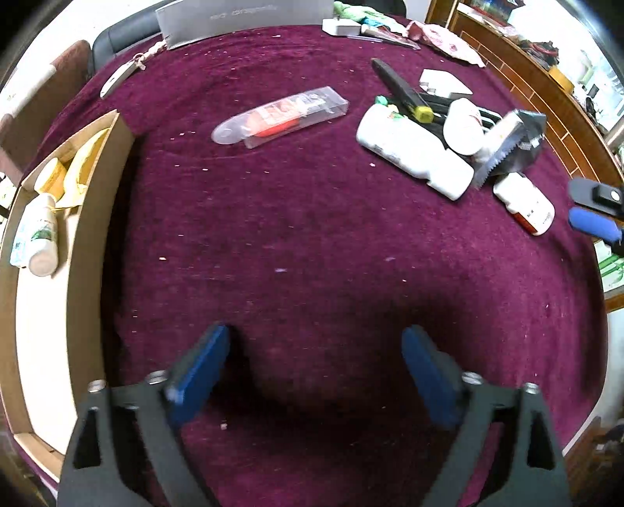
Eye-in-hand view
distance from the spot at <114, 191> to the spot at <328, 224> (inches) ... 6.7
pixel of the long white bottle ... <413, 152>
